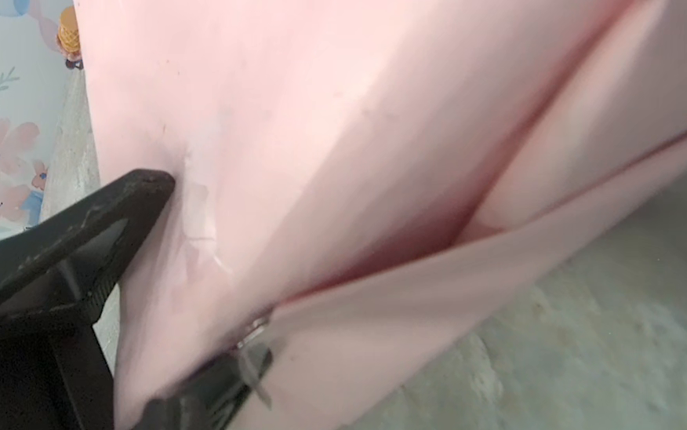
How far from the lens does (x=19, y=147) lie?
1.920 ft

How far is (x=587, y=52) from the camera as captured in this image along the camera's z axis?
2.67 inches

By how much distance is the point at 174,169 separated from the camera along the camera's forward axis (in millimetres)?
130

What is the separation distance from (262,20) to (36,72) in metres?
0.600

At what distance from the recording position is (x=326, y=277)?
95 millimetres

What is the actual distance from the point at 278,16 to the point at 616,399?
0.104 meters

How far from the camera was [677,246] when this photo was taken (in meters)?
0.130

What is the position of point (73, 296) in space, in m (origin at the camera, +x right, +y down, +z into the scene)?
(-0.083, 0.026, 0.154)

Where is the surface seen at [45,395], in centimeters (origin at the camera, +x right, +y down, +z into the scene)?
(-9.0, 5.3, 15.1)

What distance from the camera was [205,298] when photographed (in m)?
0.099

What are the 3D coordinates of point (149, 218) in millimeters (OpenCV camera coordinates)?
(-50, 2, 133)

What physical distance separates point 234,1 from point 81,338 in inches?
4.85

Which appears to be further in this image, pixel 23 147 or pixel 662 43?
pixel 23 147

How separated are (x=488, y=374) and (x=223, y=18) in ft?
0.355

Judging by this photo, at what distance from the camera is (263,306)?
0.316 feet

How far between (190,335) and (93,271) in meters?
0.060

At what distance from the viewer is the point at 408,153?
7.3 cm

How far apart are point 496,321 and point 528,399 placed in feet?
0.055

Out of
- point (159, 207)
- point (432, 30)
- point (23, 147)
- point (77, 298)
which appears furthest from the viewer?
point (23, 147)

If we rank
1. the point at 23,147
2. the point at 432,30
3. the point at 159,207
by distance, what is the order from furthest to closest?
the point at 23,147 → the point at 159,207 → the point at 432,30

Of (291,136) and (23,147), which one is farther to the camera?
(23,147)

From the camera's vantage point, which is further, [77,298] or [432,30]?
[77,298]

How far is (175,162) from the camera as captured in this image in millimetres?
128
